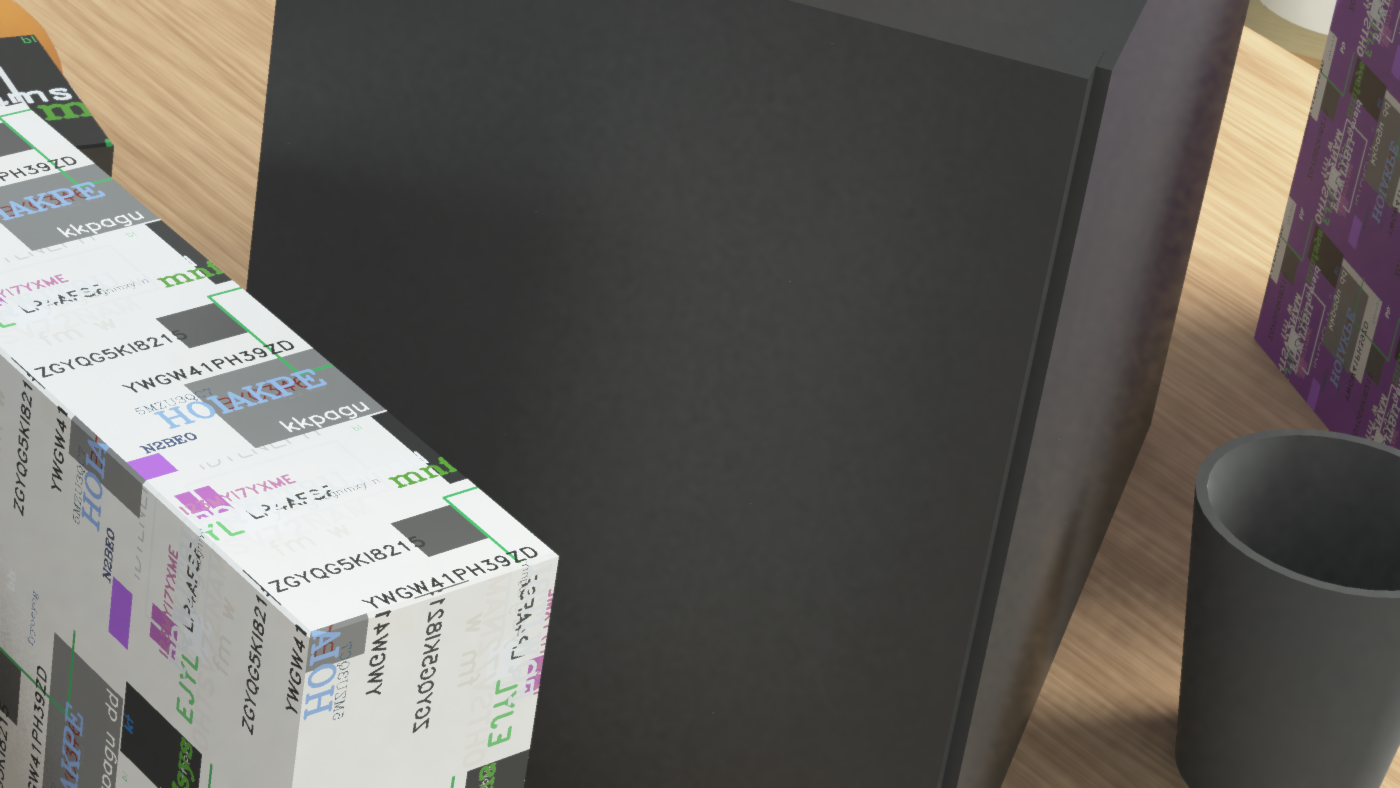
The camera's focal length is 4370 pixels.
Give the depth of point 702,739 relative to the camera. A rough figure will do.
About 100 centimetres
At what distance from the camera does point 530,764 appear? A rough figure will do.
About 102 centimetres
Under 40 centimetres from the camera, point 812,547? Return a boolean.
False
